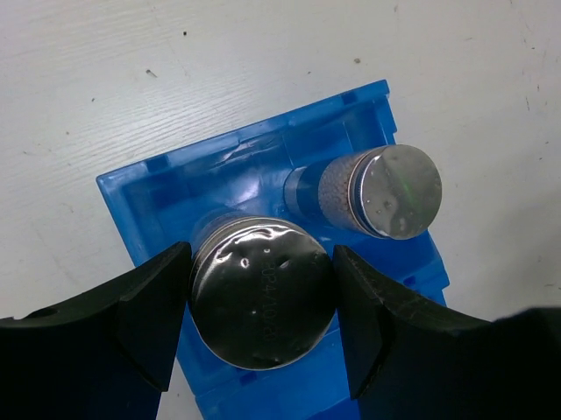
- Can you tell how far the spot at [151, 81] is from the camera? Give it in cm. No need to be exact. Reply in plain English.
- Around 30cm.
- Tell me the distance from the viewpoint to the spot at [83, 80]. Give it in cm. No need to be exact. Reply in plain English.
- It's about 29cm away.
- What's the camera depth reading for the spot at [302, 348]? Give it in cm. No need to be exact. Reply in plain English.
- The camera is 13cm from the spot at [302, 348].
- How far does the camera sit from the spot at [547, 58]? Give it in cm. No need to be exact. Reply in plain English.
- Around 41cm.
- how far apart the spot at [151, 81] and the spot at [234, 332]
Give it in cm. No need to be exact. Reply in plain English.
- About 26cm, straight-line.
